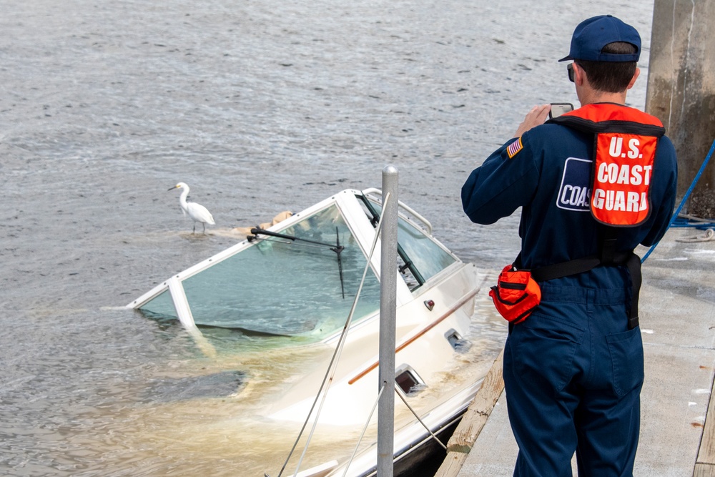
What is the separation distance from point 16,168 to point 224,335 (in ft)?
65.9

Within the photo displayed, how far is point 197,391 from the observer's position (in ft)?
36.1

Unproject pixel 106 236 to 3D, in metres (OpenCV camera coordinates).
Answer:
(-3.56, -0.03, 23.33)

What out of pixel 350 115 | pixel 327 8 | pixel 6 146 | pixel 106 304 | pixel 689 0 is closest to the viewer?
pixel 689 0

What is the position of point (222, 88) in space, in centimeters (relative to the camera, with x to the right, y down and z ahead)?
(-346, -386, 4219)

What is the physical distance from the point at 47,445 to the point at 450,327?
8.84ft

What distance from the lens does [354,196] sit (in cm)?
1113

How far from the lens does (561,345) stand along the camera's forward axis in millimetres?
4766

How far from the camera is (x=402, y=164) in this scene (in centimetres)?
3219

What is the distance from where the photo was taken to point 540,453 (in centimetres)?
488

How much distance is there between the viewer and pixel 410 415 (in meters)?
9.60

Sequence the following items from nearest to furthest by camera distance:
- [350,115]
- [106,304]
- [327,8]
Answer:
1. [106,304]
2. [350,115]
3. [327,8]

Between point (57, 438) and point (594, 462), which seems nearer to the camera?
point (594, 462)

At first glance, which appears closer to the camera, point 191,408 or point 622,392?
point 622,392

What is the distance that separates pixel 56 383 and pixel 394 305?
7.32 metres

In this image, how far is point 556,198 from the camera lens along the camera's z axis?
4.77m

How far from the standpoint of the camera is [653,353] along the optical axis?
30.6 ft

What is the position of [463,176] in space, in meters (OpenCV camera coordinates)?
(1.97, -1.14, 30.42)

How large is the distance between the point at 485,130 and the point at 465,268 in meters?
24.6

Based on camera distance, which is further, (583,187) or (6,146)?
(6,146)

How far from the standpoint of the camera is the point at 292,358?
10367 mm

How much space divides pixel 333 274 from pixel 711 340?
8.16 feet

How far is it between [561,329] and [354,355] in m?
4.85
